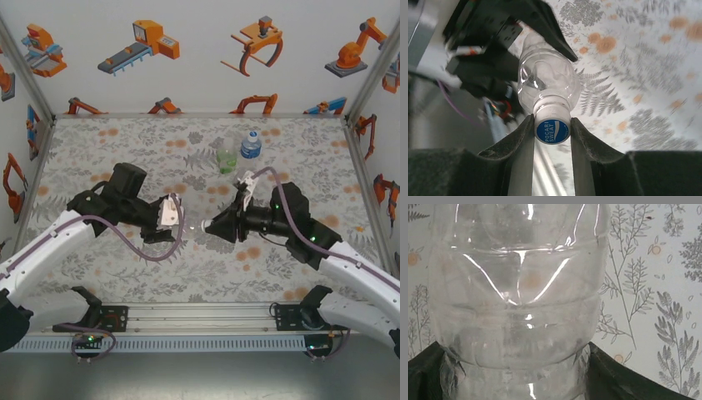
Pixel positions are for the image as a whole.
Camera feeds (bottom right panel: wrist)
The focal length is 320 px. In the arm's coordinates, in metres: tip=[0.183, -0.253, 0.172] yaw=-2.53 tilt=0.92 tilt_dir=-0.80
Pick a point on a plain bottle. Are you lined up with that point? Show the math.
Plain bottle: pixel (517, 294)
Where the gripper would land if lowered straight down: (516, 343)
Gap right in the image ≈ 0.013 m
Gap up in the image ≈ 0.019 m
Image right, in the arm's axes = (cos(yaw), sin(yaw)) = (cos(-2.53), sin(-2.53)) = (-0.819, -0.574)
Image up, in the arm's axes = (-sin(yaw), cos(yaw)) = (0.574, -0.819)
Move = gap right * image right + gap up * image up = 0.013 * (-0.819, -0.574) + 0.019 * (0.574, -0.819) = (0.000, -0.023) m
Goal = tip + move = (0.183, -0.253) + (0.000, -0.023) = (0.183, -0.276) m
Length of the move = sqrt(0.000^2 + (-0.023)^2) = 0.023 m
Lined up (within 0.02 m)? 0.023 >= 0.02, so no
